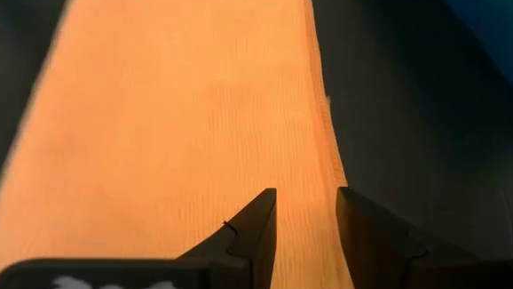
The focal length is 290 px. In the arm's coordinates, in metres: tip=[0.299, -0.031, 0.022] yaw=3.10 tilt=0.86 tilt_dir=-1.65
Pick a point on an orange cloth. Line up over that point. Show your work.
Orange cloth: at (177, 118)
Where the gripper would land: (298, 218)
Offset right in the image ~ -0.065 m
Offset up in the image ~ 0.054 m
Image right, in the arm's axes = (cos(yaw), sin(yaw)) = (cos(3.10), sin(3.10)) = (-0.999, 0.042)
Image up, in the arm's axes = (-sin(yaw), cos(yaw)) = (-0.042, -0.999)
Move = offset right * image right + offset up * image up = -0.065 * (-0.999, 0.042) + 0.054 * (-0.042, -0.999) = (0.063, -0.057) m
New position = tip + move = (0.299, -0.031) + (0.063, -0.057) = (0.362, -0.088) m
Length of the move = sqrt(0.063**2 + (-0.057)**2) = 0.085 m
Already lined up (within 0.02 m)? 0.085 >= 0.02, so no
